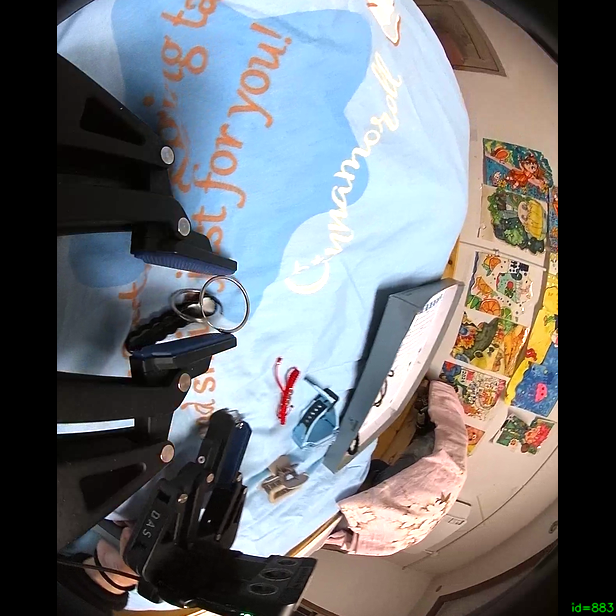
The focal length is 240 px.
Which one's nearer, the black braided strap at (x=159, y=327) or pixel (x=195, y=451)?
The black braided strap at (x=159, y=327).
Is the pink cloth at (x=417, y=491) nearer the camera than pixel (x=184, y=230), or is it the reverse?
Pixel (x=184, y=230).
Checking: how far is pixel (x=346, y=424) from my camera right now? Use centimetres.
31 centimeters.
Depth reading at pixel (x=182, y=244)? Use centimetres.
8 centimeters.
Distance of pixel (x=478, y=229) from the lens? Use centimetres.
83 centimeters.
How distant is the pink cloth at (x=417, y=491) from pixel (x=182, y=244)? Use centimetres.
77 centimeters.
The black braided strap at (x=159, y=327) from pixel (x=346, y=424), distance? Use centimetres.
29 centimeters.
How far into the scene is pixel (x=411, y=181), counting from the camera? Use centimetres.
18 centimeters.
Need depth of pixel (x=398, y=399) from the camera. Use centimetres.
52 centimeters.
